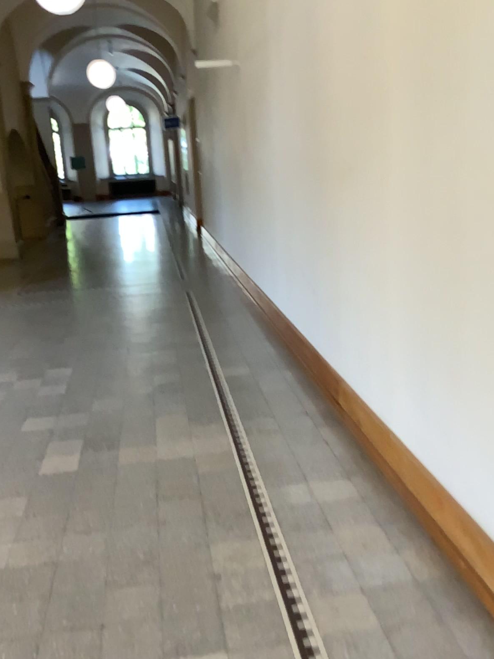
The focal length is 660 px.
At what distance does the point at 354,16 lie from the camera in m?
2.98

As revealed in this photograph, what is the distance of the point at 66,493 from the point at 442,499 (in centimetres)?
167

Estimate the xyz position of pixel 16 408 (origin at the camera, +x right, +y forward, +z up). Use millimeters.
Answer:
(-1462, 4181, -500)

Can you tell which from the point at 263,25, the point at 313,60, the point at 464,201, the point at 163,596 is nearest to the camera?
the point at 464,201

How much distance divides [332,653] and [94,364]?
3.27 m

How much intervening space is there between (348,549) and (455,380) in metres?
0.76

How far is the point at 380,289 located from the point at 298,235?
1547 millimetres

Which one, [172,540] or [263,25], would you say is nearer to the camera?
[172,540]

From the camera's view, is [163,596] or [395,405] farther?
[395,405]

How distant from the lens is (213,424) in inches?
149

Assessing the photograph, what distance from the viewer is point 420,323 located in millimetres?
2632

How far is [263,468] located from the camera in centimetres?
324

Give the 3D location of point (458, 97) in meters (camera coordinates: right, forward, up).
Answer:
(0.67, 2.12, 0.74)

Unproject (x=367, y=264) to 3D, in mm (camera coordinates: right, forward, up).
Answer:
(576, 3201, 314)

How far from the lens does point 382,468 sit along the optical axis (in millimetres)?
3105

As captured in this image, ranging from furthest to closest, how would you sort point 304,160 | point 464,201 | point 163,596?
1. point 304,160
2. point 163,596
3. point 464,201

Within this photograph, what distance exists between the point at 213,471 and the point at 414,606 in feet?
4.10

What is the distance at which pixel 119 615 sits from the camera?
2.27 meters

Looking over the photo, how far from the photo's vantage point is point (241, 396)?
416 centimetres

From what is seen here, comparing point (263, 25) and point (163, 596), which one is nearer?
point (163, 596)

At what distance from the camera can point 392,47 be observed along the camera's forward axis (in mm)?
2591

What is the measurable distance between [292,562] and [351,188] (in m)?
1.79

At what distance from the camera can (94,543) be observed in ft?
8.84
